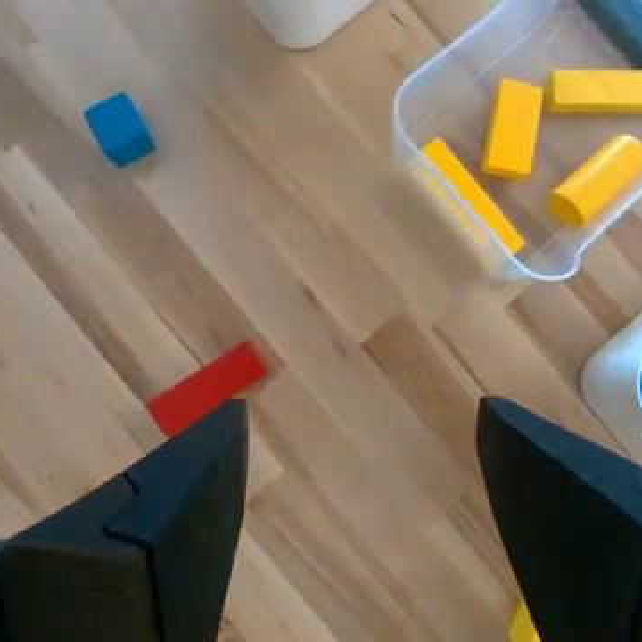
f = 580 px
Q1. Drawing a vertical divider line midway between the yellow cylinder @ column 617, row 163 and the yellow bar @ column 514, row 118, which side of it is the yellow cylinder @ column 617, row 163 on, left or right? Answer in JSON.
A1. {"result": "right"}

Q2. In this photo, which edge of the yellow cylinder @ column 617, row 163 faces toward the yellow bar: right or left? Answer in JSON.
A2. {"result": "left"}

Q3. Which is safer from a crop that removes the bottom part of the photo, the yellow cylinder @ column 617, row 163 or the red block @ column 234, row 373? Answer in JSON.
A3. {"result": "the yellow cylinder"}

